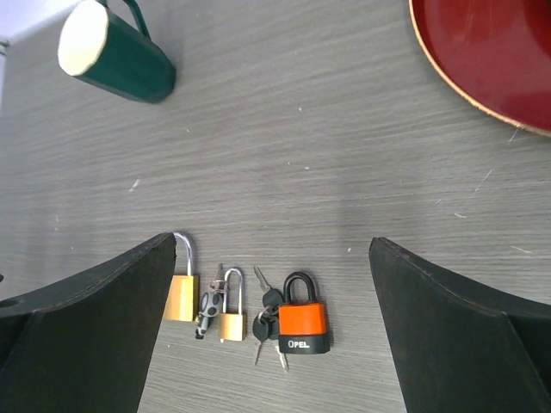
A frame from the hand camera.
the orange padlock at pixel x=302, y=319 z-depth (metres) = 0.301
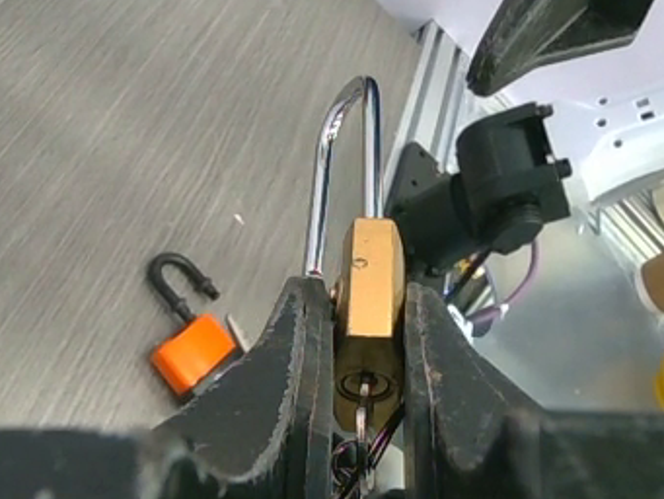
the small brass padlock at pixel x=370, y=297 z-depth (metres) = 0.123
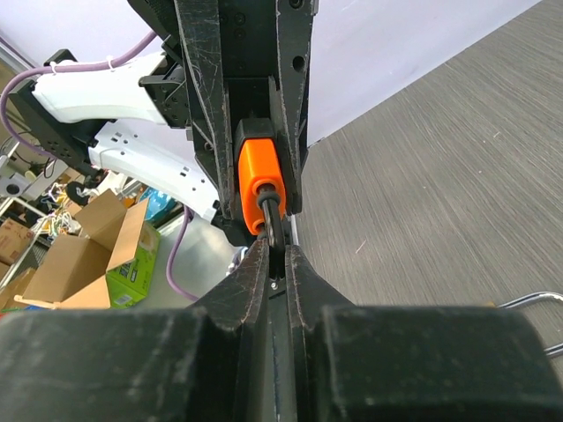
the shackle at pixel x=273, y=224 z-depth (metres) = 0.141
